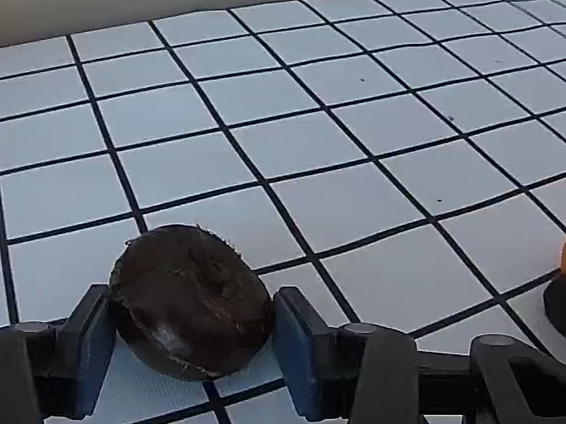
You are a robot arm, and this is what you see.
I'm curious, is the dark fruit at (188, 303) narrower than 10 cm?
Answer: Yes
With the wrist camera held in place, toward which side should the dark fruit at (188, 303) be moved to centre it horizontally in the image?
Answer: Right
